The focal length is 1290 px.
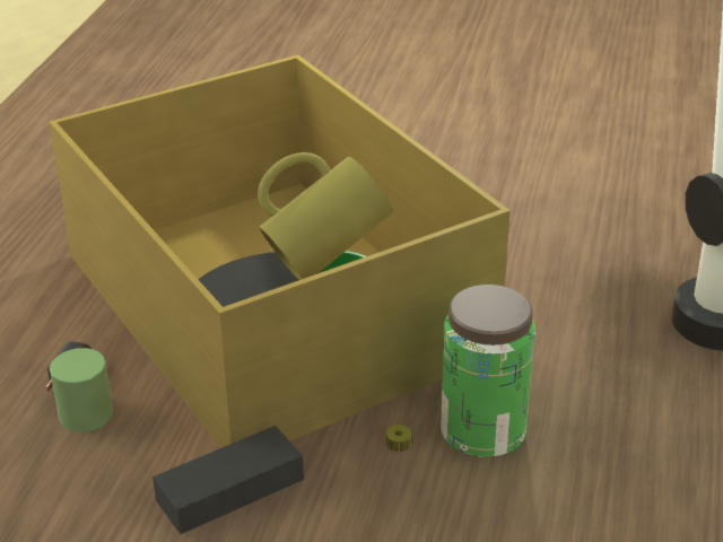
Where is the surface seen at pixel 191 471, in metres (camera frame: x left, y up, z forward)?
(0.147, -0.173, 1.115)

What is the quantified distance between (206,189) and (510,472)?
0.537 meters

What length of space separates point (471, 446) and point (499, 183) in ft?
1.617

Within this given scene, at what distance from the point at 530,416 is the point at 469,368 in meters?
0.135

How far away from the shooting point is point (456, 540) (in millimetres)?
1088

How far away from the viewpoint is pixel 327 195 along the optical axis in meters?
1.174

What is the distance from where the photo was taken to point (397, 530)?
1098 mm

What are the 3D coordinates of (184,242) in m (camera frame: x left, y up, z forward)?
(0.201, 0.033, 1.463)

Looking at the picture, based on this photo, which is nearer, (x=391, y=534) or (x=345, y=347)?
(x=391, y=534)

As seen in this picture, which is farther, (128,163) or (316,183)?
(128,163)

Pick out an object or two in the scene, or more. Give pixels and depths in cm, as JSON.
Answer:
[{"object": "cylinder", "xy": [81, 390], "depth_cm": 117.4}, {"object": "jar", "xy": [487, 369], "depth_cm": 110.7}, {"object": "mug", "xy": [321, 213], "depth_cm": 116.9}, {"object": "gear", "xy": [399, 438], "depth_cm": 117.5}]

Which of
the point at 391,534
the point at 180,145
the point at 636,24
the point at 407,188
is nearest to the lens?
the point at 391,534

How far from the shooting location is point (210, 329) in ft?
3.615

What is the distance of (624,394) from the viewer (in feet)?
4.075

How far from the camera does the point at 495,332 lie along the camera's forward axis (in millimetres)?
1089

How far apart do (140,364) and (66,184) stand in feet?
0.734

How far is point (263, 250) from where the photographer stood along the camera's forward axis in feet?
4.751

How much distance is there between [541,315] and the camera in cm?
134.8
